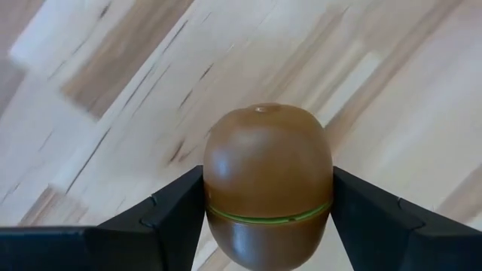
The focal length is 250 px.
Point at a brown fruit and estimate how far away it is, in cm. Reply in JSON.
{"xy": [267, 184], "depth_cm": 7.8}
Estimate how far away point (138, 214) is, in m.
0.06
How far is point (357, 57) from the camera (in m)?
0.12
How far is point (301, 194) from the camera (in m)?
0.08
